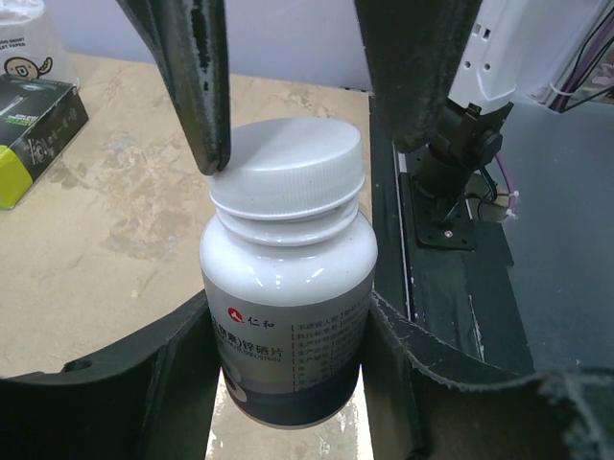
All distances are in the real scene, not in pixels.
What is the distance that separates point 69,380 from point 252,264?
0.136 ft

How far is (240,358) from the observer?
105 millimetres

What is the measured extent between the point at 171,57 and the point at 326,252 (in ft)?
0.172

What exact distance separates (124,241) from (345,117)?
1.236 feet

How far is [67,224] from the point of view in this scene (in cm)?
41.3

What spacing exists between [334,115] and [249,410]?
0.541 metres

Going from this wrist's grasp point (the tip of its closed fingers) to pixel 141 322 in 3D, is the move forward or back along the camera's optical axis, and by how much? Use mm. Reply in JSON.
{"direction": "forward", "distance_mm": 203}

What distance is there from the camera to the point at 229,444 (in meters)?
0.295

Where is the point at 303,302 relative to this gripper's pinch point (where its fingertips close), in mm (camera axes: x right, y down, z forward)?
(6, -8, -59)

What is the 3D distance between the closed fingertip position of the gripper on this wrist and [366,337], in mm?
40

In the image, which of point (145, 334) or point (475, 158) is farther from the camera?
point (475, 158)

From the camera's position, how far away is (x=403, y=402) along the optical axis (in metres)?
0.075

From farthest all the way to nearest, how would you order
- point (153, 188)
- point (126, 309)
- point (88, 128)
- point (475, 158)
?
1. point (88, 128)
2. point (153, 188)
3. point (475, 158)
4. point (126, 309)

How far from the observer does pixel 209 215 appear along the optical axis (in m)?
0.442

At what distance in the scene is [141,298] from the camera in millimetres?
366

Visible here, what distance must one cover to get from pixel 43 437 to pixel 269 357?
5.6 centimetres

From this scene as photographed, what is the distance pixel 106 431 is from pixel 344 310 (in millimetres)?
57

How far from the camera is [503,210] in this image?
1.588 ft

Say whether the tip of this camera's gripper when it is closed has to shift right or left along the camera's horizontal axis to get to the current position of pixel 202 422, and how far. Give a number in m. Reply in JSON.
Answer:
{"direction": "left", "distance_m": 0.026}

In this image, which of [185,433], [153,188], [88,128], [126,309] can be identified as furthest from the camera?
[88,128]

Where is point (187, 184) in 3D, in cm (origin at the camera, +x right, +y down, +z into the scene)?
(-15.8, -6.1, 46.9)

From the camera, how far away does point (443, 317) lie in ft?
1.249

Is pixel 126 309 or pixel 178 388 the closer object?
pixel 178 388

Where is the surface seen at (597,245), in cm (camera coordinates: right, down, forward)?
(35.4, 1.6, 46.1)

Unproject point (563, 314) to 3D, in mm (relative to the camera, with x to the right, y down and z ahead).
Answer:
(266, 87, 393)

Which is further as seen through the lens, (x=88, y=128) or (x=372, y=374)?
(x=88, y=128)

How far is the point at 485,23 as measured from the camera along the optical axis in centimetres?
31.8
